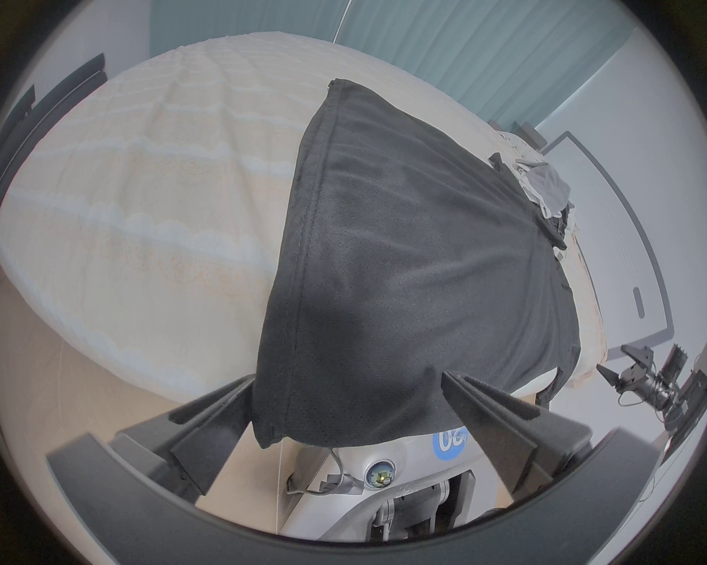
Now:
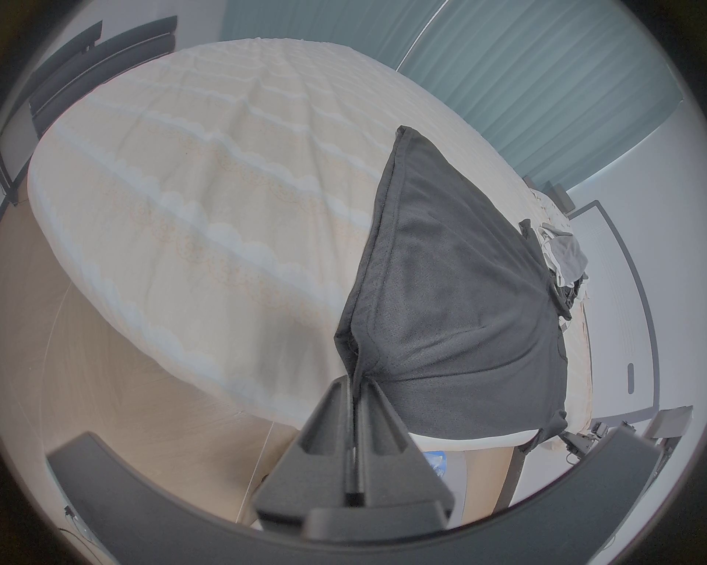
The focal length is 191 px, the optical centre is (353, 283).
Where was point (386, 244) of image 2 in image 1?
[311, 184]
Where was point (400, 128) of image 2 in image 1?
[331, 82]
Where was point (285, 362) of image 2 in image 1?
[208, 339]
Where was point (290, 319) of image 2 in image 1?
[206, 288]
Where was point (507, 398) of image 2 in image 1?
[514, 340]
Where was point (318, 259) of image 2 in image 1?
[232, 218]
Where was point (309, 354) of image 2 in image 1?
[234, 325]
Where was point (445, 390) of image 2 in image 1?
[429, 342]
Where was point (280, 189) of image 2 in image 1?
[192, 165]
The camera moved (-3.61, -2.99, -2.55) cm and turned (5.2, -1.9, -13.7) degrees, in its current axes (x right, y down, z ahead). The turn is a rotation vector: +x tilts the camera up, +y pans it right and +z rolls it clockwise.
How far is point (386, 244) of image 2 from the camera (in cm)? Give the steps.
Match in image 1: (311, 184)
Lens distortion: too large to triangulate
Depth ≈ 15.3 cm
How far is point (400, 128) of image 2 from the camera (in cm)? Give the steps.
Match in image 1: (331, 82)
Lens distortion: too large to triangulate
Depth ≈ 27.0 cm
